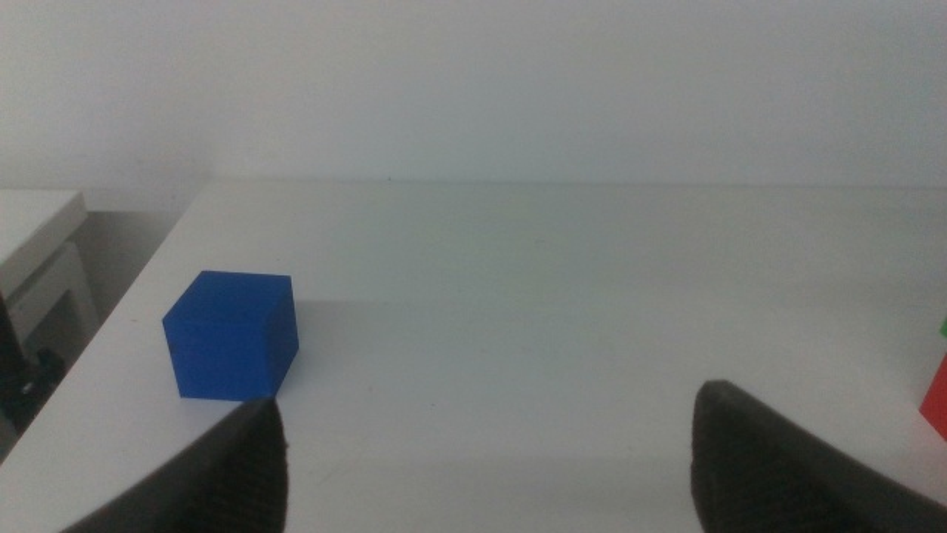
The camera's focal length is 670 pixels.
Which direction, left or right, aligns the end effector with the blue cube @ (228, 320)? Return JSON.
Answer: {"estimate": "left"}
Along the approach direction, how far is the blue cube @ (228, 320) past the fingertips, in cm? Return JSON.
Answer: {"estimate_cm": 20.9}
